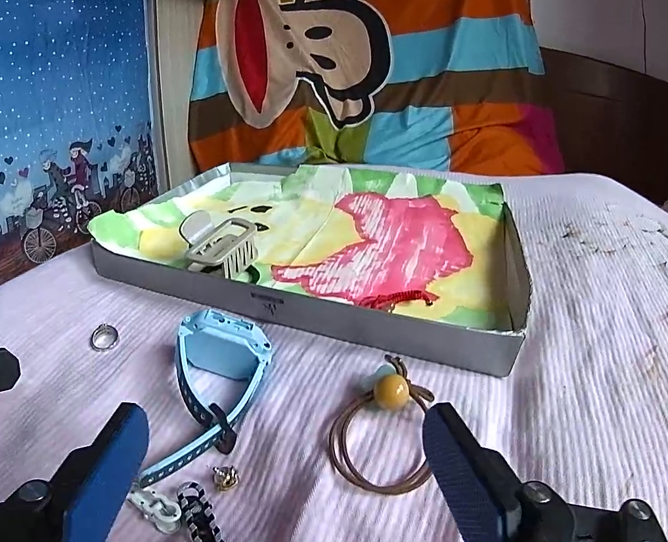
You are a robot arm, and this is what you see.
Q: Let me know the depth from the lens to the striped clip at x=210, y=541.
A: 138mm.
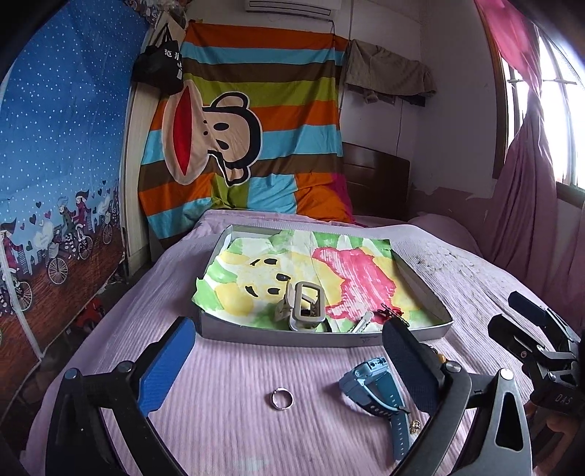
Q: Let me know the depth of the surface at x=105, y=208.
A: 697mm.
